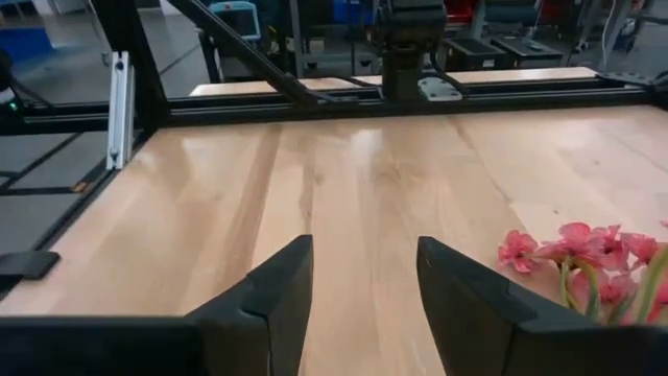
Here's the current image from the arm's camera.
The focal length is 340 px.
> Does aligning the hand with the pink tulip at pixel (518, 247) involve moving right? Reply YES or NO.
YES.
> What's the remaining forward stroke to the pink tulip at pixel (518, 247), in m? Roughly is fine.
Around 0.13 metres forward.
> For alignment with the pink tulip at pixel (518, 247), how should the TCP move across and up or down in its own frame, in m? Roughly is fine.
Move 0.13 metres right and 0.07 metres down.
